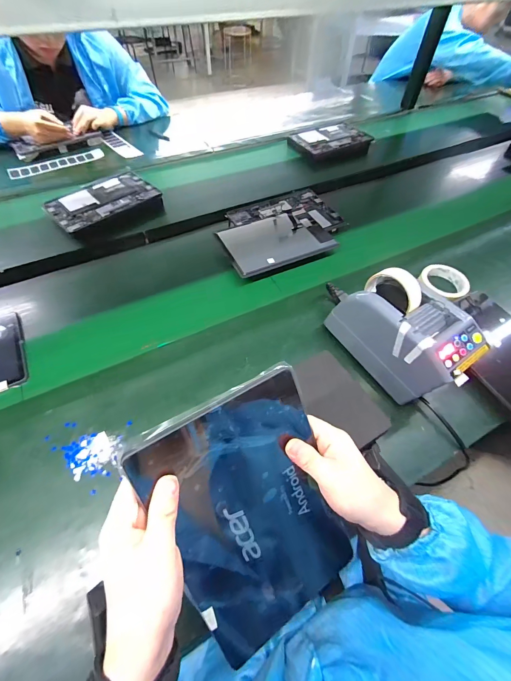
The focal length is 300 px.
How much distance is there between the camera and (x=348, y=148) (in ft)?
3.334

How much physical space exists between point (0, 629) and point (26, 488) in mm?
151

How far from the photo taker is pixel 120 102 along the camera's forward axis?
107.0 centimetres

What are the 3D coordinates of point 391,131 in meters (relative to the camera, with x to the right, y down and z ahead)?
(0.581, -0.896, 1.280)

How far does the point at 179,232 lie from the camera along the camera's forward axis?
0.727 meters

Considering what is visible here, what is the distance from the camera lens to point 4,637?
340 mm

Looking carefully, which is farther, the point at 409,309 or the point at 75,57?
the point at 75,57

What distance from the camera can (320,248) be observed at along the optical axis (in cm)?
65.8

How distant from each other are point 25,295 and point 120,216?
289 mm

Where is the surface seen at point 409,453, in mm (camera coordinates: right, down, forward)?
(249, 183, 484)

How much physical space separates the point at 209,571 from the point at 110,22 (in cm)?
54.9

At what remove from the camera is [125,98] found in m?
1.074

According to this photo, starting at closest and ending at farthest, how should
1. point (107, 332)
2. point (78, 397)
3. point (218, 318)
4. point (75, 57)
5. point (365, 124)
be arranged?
1. point (78, 397)
2. point (107, 332)
3. point (218, 318)
4. point (75, 57)
5. point (365, 124)

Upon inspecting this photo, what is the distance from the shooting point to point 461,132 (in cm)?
129.4

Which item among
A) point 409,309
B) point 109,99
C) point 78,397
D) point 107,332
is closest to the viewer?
point 409,309

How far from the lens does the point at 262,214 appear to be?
0.752 m

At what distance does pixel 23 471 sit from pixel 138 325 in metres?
0.304

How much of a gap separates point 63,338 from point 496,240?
1038 millimetres

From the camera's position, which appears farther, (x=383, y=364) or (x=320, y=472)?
(x=383, y=364)

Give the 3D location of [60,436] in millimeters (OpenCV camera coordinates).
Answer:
(-299, 147, 459)

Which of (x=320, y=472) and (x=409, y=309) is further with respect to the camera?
(x=409, y=309)

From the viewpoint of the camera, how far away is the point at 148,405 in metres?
0.492
